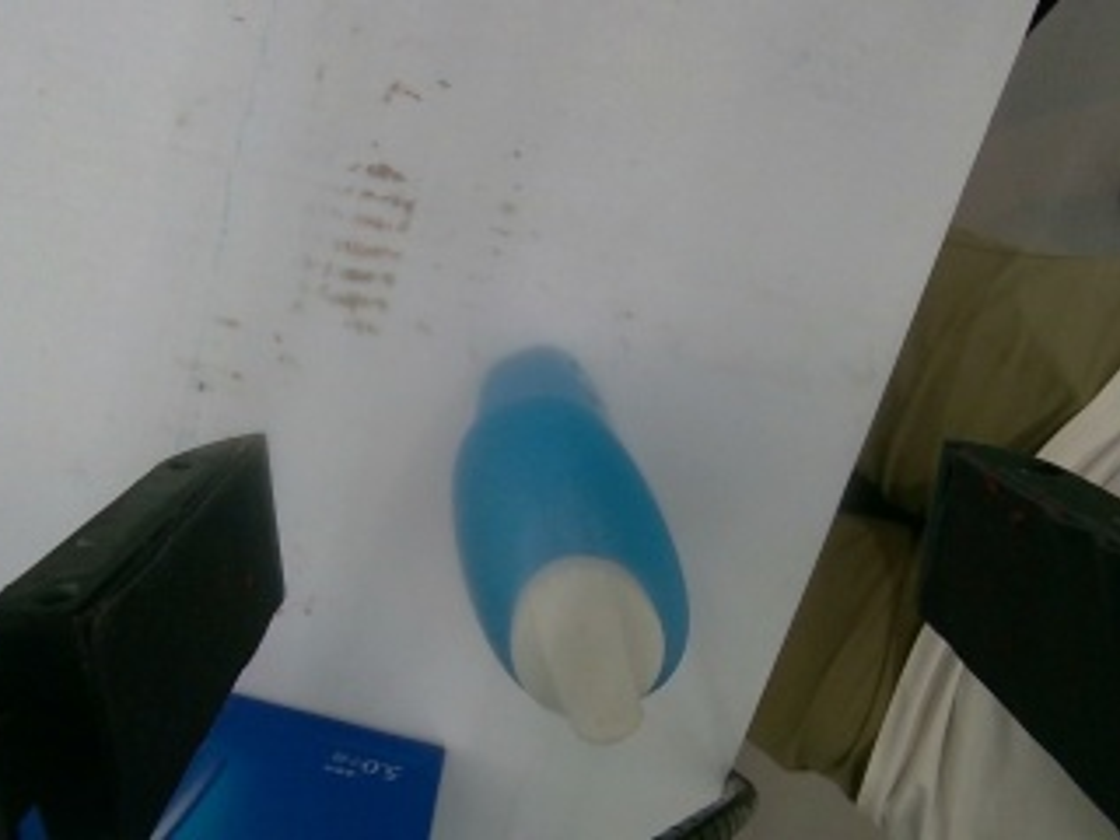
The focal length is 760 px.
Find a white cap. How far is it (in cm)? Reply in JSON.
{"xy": [586, 621], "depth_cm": 15.4}
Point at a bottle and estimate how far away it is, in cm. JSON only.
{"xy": [568, 565], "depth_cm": 16.6}
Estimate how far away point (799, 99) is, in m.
0.316
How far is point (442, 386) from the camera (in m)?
0.338
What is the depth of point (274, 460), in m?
0.345
